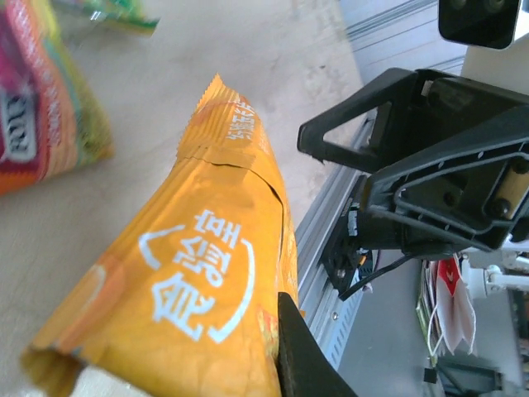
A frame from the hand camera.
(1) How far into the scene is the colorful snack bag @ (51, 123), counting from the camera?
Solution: about 0.138 metres
